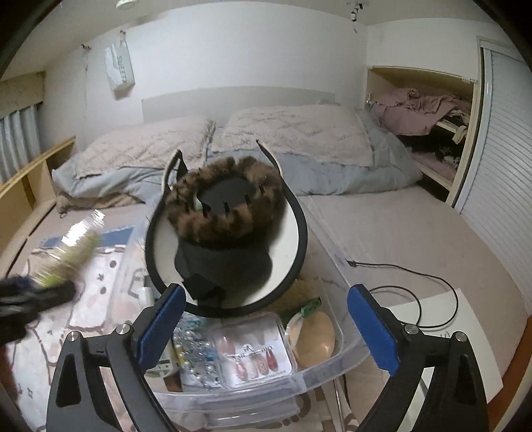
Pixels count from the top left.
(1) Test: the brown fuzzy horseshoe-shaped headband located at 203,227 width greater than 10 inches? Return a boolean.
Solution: false
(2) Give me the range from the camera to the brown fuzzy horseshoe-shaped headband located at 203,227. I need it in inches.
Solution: 7.0 inches
